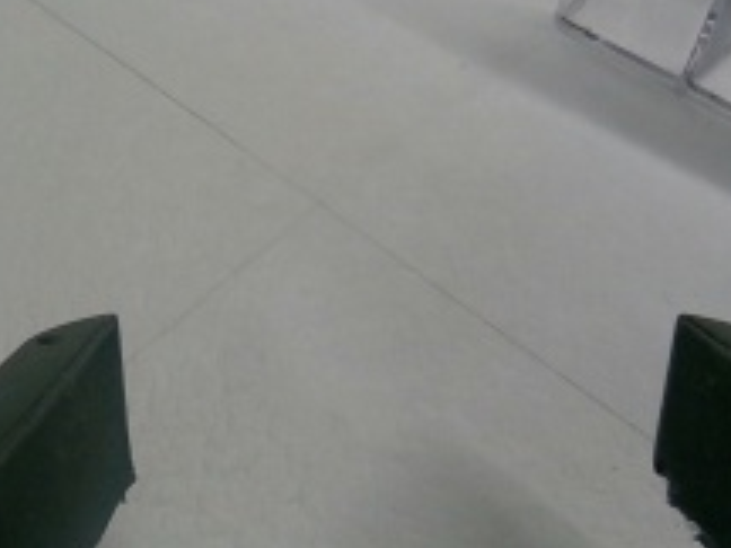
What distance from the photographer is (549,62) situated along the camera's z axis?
206mm

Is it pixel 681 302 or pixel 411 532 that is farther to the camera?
pixel 681 302

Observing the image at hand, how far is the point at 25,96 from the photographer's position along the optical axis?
0.21 m

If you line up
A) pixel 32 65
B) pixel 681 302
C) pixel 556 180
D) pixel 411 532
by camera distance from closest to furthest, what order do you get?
pixel 411 532, pixel 681 302, pixel 556 180, pixel 32 65

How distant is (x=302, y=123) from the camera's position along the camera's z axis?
19.6 cm

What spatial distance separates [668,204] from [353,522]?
0.10 m

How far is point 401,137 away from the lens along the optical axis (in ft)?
0.63

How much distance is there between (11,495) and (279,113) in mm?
150

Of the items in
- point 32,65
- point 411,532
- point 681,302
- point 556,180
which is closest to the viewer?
point 411,532

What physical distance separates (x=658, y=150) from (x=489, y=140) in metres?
0.04

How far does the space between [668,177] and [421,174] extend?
0.193 feet

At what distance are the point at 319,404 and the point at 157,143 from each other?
0.09 metres

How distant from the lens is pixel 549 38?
0.21 m

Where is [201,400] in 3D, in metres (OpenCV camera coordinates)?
(-0.034, 0.026, 0.150)

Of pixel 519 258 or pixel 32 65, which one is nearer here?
pixel 519 258

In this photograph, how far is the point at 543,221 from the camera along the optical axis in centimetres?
17.5

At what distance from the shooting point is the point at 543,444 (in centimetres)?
14.3

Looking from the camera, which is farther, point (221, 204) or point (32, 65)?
point (32, 65)

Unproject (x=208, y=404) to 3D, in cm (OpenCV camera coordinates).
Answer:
(-3.3, 2.7, 15.0)

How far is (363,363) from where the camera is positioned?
0.15 meters

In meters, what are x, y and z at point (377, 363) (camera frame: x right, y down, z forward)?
(0.002, 0.019, 0.154)

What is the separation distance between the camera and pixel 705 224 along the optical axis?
0.17 m
